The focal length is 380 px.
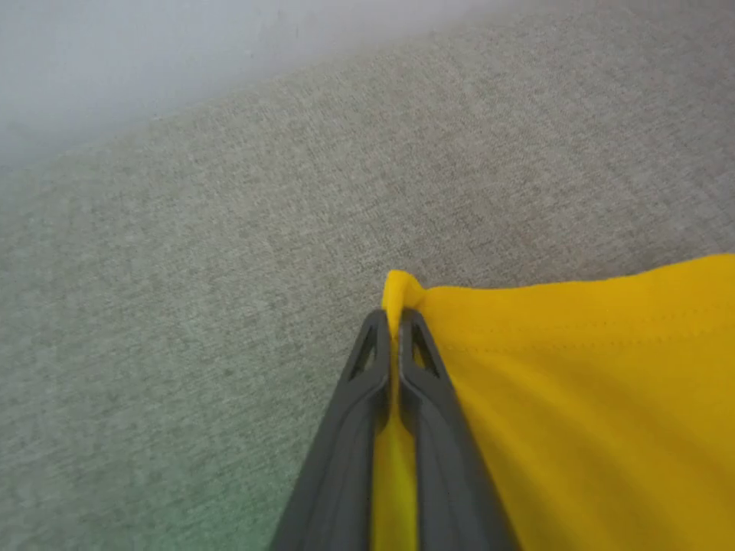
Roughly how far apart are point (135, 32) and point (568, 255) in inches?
10.03

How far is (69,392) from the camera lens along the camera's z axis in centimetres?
11.5

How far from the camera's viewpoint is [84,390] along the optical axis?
0.114 metres

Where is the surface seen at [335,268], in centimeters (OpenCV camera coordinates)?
(-1.0, -0.2, 12.2)

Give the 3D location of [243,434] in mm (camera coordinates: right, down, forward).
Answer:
(-33, 42, 105)

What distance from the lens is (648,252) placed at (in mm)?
114

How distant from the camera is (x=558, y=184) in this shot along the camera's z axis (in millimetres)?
128

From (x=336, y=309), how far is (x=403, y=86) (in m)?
0.100

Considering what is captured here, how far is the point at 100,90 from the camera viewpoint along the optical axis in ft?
0.797

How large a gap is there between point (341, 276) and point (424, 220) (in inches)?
1.32

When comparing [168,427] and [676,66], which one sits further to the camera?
[676,66]

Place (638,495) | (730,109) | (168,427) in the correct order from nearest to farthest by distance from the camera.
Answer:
(638,495) → (168,427) → (730,109)

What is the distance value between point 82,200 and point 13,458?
85 mm

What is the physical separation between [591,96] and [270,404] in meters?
0.166

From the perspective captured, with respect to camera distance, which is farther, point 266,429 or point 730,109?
point 730,109

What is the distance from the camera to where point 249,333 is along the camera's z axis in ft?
0.380

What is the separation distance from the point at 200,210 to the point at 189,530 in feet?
0.310

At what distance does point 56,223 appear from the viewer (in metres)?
0.141

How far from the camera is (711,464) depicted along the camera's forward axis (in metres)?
0.087

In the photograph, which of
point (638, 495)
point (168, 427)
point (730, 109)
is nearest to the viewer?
point (638, 495)

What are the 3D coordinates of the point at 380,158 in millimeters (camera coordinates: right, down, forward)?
(5, -43, 139)

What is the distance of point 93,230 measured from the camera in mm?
138

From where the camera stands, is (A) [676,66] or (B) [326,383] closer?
(B) [326,383]
